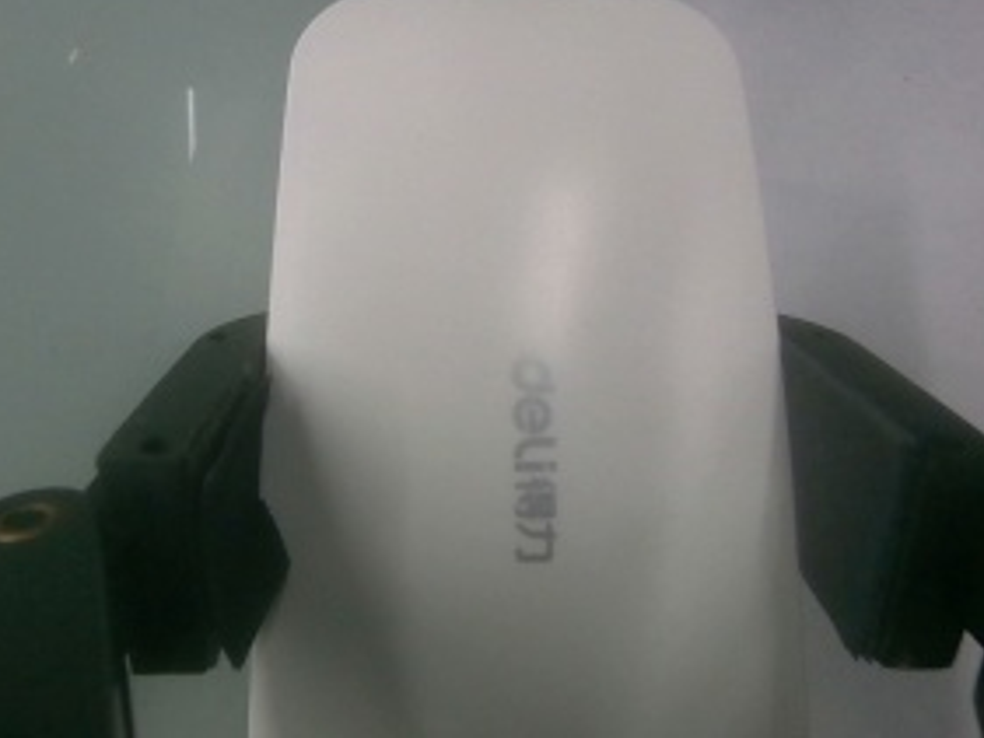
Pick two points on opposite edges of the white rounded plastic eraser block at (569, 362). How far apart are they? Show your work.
Actual size ≈ 5.3 cm
Opposite edges: (271, 362), (775, 362)
Apparent size = 775 - 271 = 504 px
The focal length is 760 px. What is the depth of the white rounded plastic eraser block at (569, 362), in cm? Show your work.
Depth = focal length × actual size / apparent size = 760 × 5.3 / 504 = 8.0 cm
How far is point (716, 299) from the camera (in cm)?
8.1
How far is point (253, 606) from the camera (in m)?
0.070
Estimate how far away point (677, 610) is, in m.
0.070
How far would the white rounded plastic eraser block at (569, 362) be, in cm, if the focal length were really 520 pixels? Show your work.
Depth = focal length × actual size / apparent size = 520 × 5.3 / 504 = 5.5 cm
